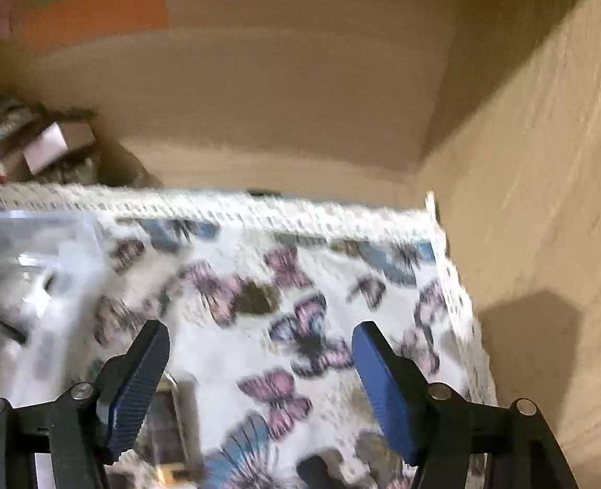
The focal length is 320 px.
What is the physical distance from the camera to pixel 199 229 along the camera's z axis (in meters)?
0.329

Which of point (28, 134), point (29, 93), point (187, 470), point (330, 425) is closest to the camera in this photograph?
point (187, 470)

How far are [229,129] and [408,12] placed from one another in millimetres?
254

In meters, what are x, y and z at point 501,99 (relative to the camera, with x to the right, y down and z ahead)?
(0.176, -0.122, 0.216)

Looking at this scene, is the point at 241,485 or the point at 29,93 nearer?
the point at 241,485

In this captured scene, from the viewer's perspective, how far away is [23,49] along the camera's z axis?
0.244m

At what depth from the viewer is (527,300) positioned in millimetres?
185

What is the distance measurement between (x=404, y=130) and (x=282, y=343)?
0.285 meters

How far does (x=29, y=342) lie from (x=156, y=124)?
0.954 ft

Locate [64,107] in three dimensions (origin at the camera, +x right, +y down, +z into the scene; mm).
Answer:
(-308, -188, 316)

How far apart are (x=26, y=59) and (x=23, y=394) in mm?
411

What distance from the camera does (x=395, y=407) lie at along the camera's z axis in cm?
7.5

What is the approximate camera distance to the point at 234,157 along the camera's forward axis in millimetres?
391

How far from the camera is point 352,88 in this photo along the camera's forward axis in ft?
1.095

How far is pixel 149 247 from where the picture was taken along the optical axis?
302 mm

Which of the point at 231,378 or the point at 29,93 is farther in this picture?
the point at 29,93

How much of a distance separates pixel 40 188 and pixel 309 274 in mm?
322

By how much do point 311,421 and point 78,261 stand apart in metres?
0.251

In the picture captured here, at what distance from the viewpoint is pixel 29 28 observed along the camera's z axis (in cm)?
22.7

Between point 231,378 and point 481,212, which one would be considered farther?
point 481,212

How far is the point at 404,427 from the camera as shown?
67 mm

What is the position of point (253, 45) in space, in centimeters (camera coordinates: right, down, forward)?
(-4.5, -21.5, 29.7)

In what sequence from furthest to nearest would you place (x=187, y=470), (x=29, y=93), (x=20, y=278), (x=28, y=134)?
(x=29, y=93) > (x=28, y=134) > (x=20, y=278) > (x=187, y=470)
